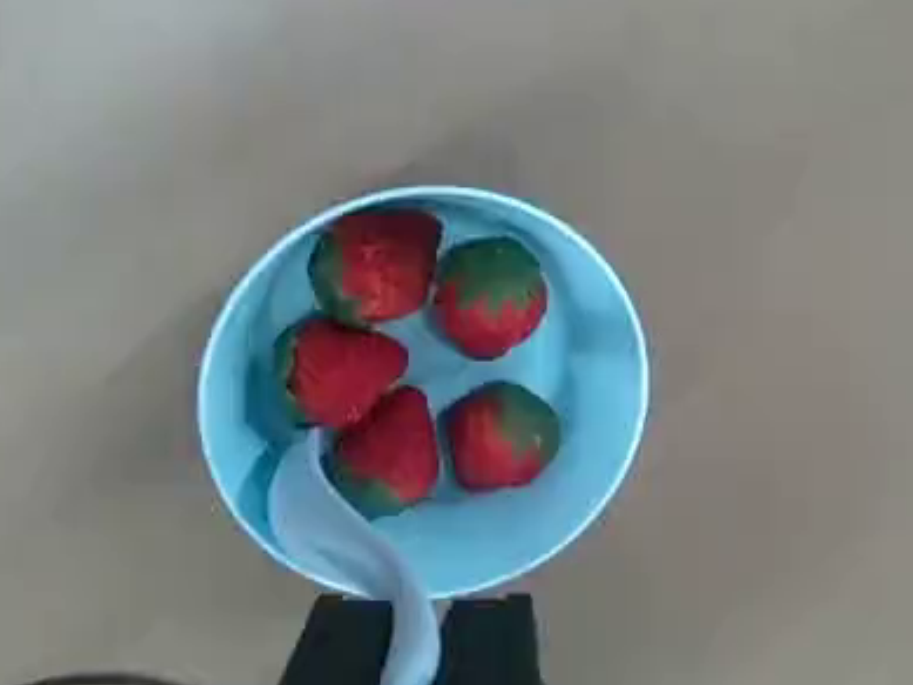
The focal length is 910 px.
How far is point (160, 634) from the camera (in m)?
0.298
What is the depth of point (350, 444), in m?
0.266
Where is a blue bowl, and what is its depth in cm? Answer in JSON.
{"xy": [465, 540], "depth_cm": 27.3}
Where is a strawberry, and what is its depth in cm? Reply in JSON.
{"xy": [372, 263], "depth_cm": 23.7}
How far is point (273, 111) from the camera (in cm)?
25.2
